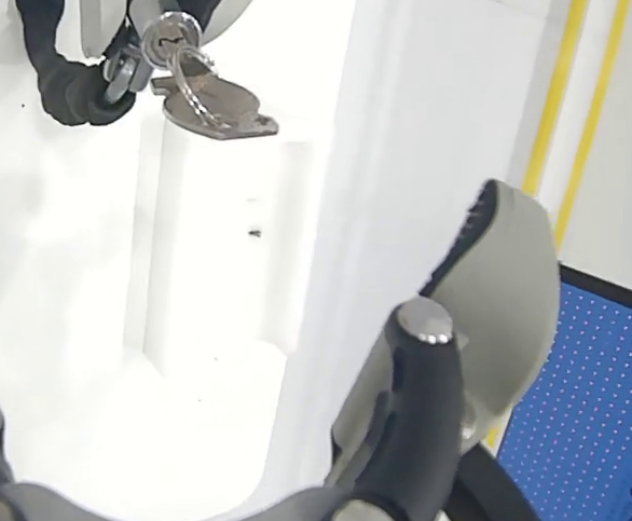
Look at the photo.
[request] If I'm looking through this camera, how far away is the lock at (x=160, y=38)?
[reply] Its depth is about 14.1 cm.
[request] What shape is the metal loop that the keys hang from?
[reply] It is a round ring.
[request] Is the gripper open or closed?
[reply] The gripper looks open, with a wide gap between its two sides.
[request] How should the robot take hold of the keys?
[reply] It should pinch the flat head of the hanging key gently and avoid bending the key that is in the lock.
